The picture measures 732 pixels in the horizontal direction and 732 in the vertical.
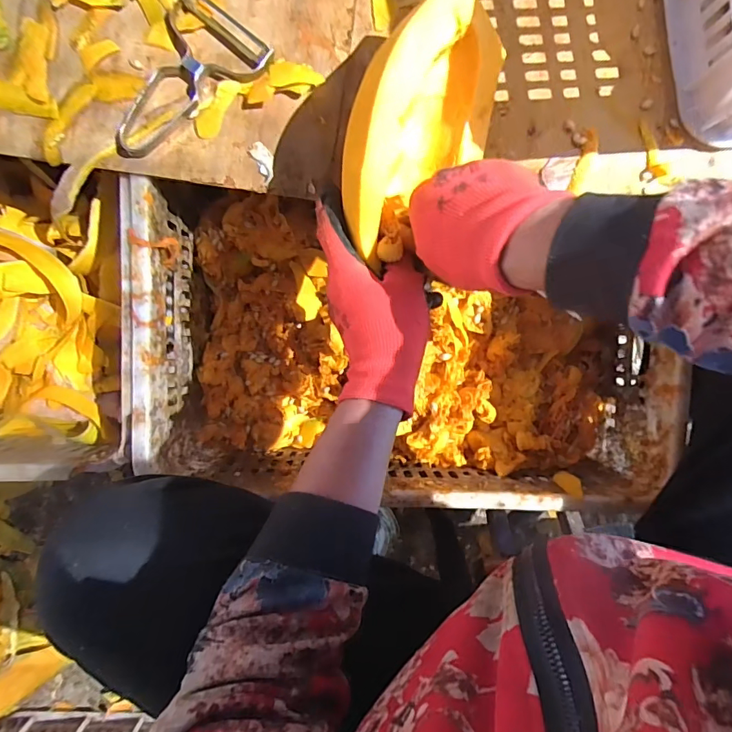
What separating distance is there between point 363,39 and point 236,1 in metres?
0.11

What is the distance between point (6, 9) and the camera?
14.74 inches

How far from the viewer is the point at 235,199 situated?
0.50m

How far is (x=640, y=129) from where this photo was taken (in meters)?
0.41

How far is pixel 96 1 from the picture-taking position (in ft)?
1.24

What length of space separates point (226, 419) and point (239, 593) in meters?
0.30

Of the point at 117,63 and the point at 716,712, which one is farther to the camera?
the point at 117,63

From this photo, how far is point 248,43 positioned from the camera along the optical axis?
388 mm

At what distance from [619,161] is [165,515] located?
0.47 meters

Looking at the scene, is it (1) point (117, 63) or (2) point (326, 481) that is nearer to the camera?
(2) point (326, 481)

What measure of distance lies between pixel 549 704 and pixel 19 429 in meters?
0.54

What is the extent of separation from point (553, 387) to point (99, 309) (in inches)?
19.75

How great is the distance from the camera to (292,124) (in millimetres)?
395

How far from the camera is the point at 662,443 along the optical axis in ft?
1.45

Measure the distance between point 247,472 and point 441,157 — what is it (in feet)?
1.14

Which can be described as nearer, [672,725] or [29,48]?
[672,725]

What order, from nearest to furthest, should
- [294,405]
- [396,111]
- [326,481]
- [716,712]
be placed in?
1. [716,712]
2. [326,481]
3. [396,111]
4. [294,405]

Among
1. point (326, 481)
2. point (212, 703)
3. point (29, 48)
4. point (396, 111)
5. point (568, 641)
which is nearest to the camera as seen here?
point (568, 641)

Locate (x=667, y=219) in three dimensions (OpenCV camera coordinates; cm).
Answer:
(12.8, -6.2, 19.3)

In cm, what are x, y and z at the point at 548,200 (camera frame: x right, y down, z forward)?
(9.7, -8.8, 24.2)

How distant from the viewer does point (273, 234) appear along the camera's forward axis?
1.678ft

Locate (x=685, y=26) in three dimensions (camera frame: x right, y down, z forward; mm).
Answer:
(273, -290, 389)

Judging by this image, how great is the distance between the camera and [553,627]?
0.20m
